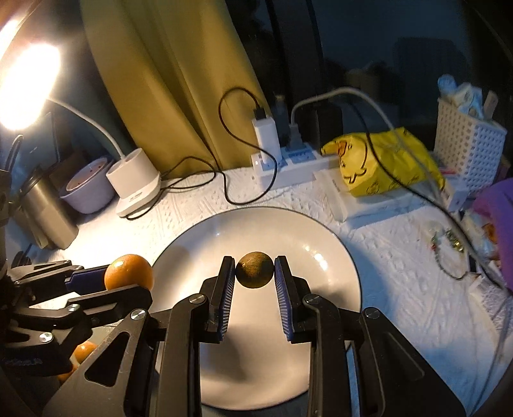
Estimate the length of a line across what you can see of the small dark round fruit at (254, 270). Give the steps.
True span ≈ 2.3 cm
Opposite edges: (254, 251), (254, 288)
Span in the image = 288 - 251 = 37 px
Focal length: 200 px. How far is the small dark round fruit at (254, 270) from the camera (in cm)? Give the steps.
Distance = focal length * true span / span in the image = 200 * 2.3 / 37 = 12.4 cm
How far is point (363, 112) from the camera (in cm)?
30.7
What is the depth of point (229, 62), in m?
0.198
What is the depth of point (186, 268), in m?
0.181
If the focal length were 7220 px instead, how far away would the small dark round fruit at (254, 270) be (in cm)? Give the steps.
Distance = focal length * true span / span in the image = 7220 * 2.3 / 37 = 448.8 cm
